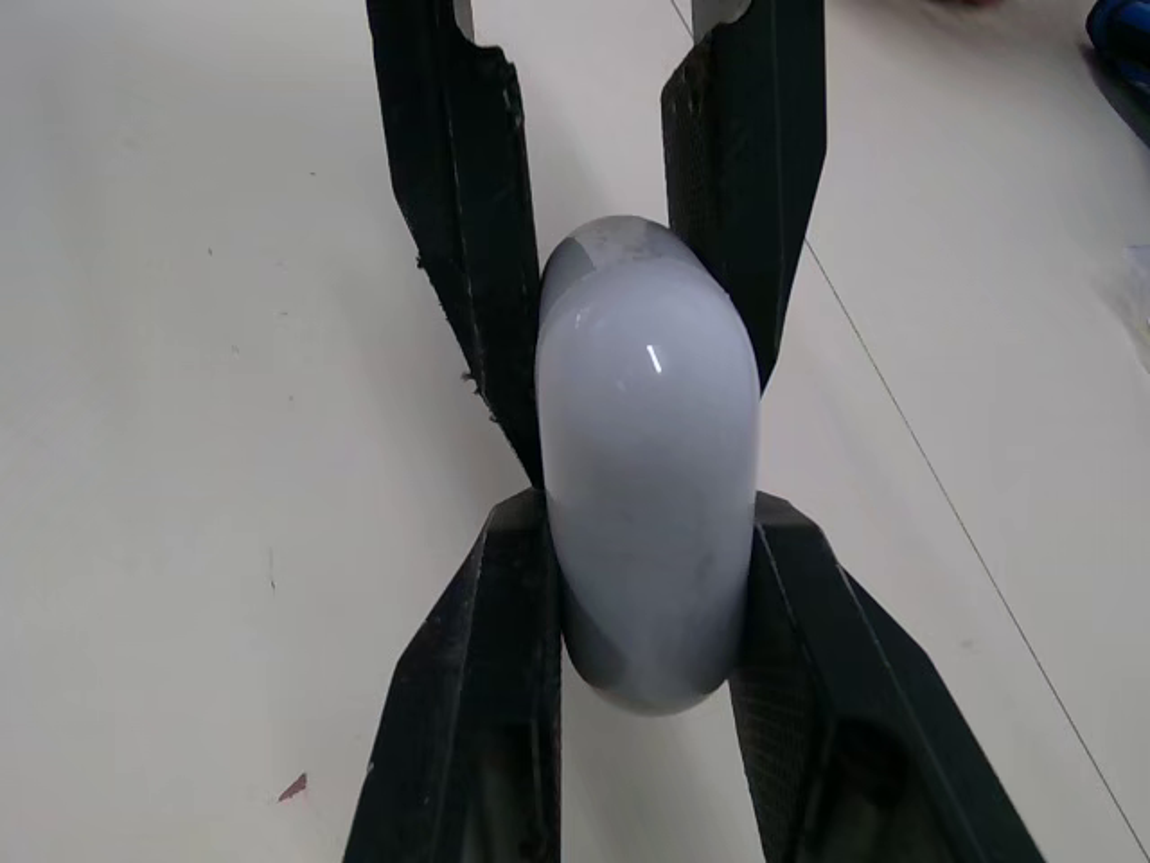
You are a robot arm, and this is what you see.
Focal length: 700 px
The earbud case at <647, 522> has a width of 0.8 inches.
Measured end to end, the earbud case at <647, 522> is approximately 2.2 inches.
